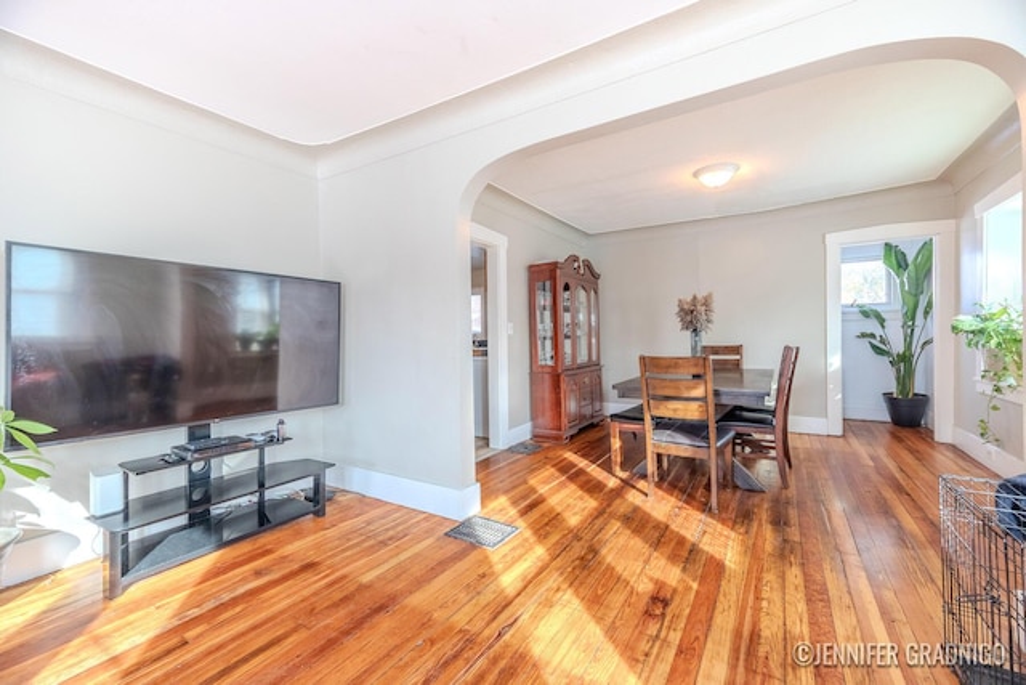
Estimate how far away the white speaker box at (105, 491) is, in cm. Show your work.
Endpoints: (105, 466), (105, 515)
Physical span ≈ 22.7 cm
Span in the image = 515 - 466 = 49 px
Focal length ≈ 440 px
Distance = focal length · physical span / span in the image = 440 · 22.7 / 49 = 203.8 cm
